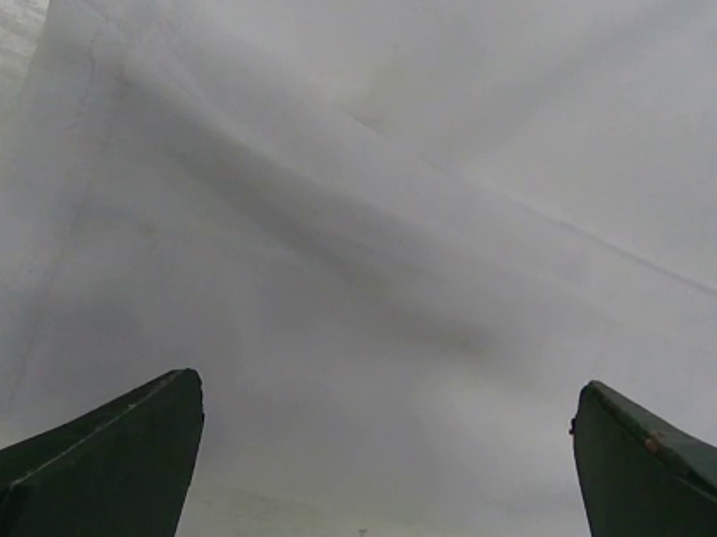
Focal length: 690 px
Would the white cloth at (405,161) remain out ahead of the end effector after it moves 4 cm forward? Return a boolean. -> True
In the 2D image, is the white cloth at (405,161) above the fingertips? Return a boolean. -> True
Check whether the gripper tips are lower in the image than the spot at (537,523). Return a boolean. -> False
